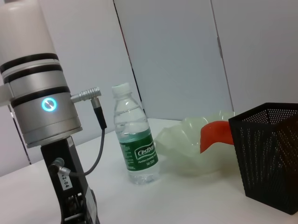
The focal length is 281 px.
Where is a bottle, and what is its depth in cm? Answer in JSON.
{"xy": [135, 140], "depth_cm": 47.6}
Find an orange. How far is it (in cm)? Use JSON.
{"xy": [215, 133], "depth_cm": 47.3}
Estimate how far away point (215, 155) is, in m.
0.43
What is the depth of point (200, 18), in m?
0.66
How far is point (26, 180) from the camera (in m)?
0.69
